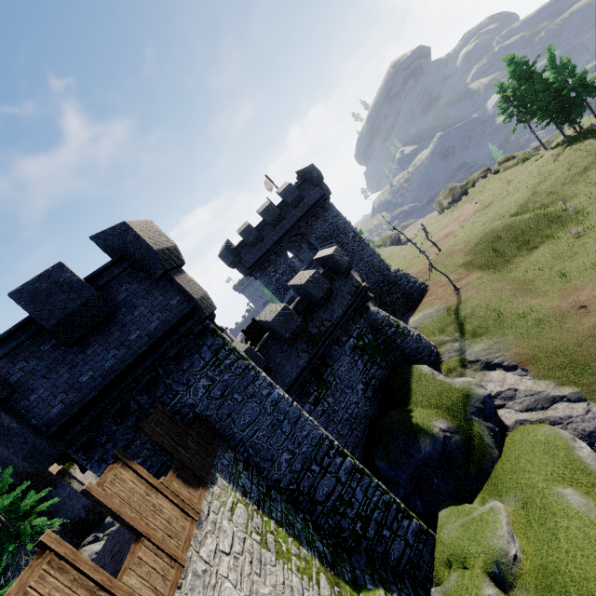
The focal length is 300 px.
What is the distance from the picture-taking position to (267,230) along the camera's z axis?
26750 mm

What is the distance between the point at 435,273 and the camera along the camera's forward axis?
29141 mm

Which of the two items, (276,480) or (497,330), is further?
(497,330)

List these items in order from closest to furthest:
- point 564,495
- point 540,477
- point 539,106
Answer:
1. point 564,495
2. point 540,477
3. point 539,106

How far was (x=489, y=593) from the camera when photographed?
8.20m

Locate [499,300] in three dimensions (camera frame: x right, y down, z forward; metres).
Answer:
(13.09, 0.15, 19.34)

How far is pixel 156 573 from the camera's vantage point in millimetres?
4801

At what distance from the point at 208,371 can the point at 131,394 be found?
7.13 ft

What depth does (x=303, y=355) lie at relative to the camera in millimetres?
16328

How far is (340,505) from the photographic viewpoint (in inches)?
404

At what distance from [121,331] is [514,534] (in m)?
13.4

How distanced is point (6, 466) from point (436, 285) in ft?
127

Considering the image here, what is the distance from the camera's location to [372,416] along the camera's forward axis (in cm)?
1778

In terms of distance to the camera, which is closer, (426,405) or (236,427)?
(236,427)

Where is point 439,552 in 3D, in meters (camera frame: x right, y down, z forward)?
(5.02, 9.05, 10.59)

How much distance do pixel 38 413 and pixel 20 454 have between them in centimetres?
102

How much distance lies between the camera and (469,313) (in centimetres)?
2016

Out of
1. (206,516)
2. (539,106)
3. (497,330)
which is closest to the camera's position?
(206,516)

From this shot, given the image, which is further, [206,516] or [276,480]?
[276,480]

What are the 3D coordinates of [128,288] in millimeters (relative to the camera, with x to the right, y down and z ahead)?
(-4981, -287, 8734)

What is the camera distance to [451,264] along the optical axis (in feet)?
91.4

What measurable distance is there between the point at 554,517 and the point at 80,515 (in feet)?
107

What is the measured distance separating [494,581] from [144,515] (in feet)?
32.1
